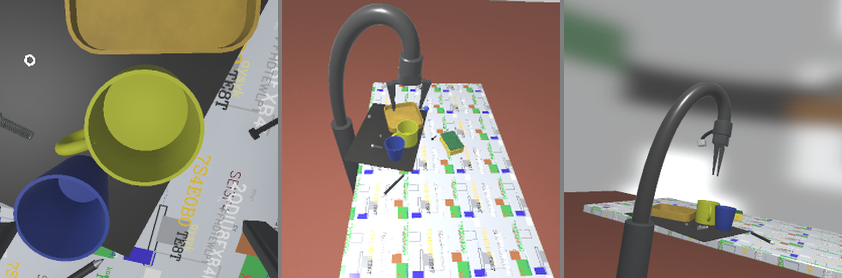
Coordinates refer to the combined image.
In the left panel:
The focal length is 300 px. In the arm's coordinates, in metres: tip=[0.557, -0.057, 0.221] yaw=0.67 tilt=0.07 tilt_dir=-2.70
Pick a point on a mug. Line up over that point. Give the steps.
Mug: pixel (140, 127)
Where the gripper would land: (142, 122)
Gap right in the picture ≈ -0.002 m
Gap up in the picture ≈ -0.005 m
Picture right, in the arm's axes = (cos(yaw), sin(yaw)) = (cos(0.67), sin(0.67)) = (0.784, 0.621)
Picture up, in the arm's axes = (-sin(yaw), cos(yaw)) = (-0.621, 0.784)
Move = gap right × picture right + gap up × picture up = -0.002 × (0.784, 0.621) + (-0.005) × (-0.621, 0.784) = (0.002, -0.005) m
Goal = tip + move = (0.557, -0.057) + (0.002, -0.005) = (0.559, -0.062) m
Distance to move = √(0.002² + (-0.005)²) = 0.005 m
Lined up already (within 0.02 m)? 0.005 < 0.02, so yes
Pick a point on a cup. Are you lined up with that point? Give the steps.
Cup: pixel (64, 211)
Where the gripper would land: (142, 122)
Gap right in the picture ≈ -0.077 m
Gap up in the picture ≈ -0.087 m
Picture right, in the arm's axes = (cos(yaw), sin(yaw)) = (cos(0.67), sin(0.67)) = (0.784, 0.621)
Picture up, in the arm's axes = (-sin(yaw), cos(yaw)) = (-0.621, 0.784)
Move = gap right × picture right + gap up × picture up = -0.077 × (0.784, 0.621) + (-0.087) × (-0.621, 0.784) = (-0.006, -0.116) m
Goal = tip + move = (0.557, -0.057) + (-0.006, -0.116) = (0.551, -0.173) m
Distance to move = √((-0.006)² + (-0.116)²) = 0.116 m
Lined up (within 0.02 m)? 0.116 ≥ 0.02, so no
